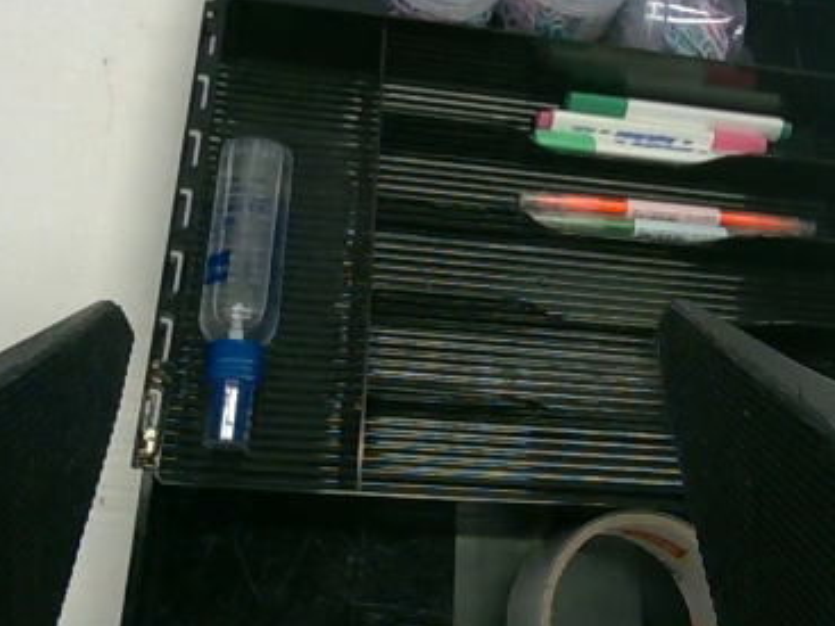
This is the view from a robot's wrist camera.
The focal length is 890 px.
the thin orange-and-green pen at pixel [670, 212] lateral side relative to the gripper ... right
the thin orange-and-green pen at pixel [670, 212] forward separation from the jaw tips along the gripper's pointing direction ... 21 cm
